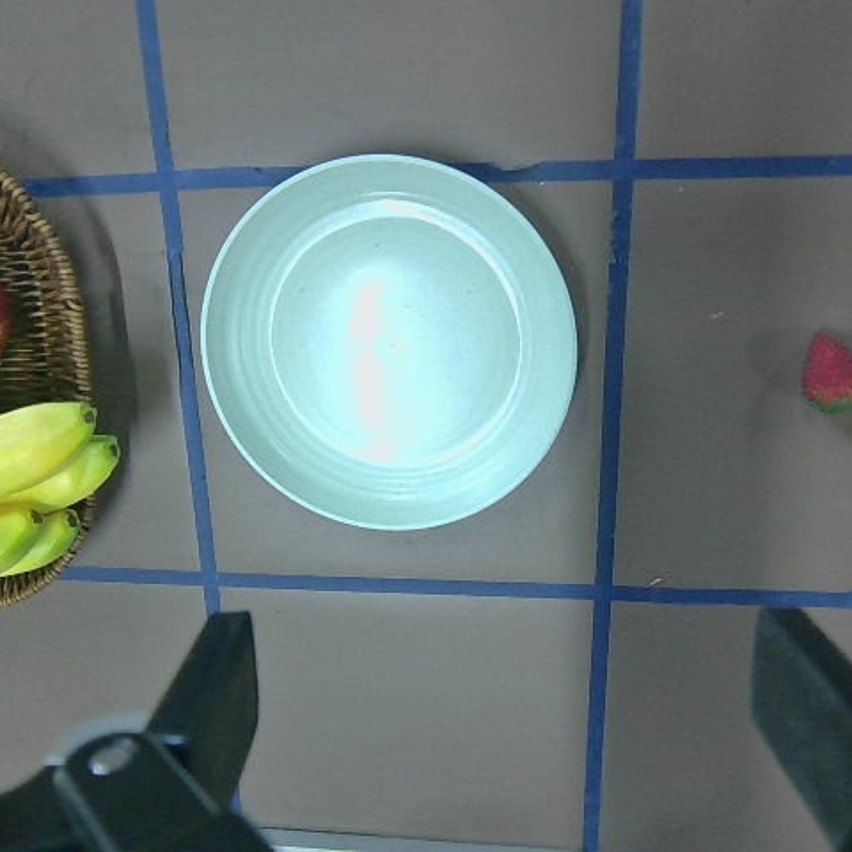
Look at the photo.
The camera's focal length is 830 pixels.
The image puts the plate located at column 387, row 320 at a depth of 444 mm.
The depth of the red strawberry located at column 833, row 380 is 408 mm.
To line the gripper up with the plate located at column 387, row 320 in its own frame, it must move 34 mm up.
With the gripper as reference, the red strawberry located at column 833, row 380 sits to the right.
The lateral offset of the plate located at column 387, row 320 from the gripper fingertips is 48 mm left.
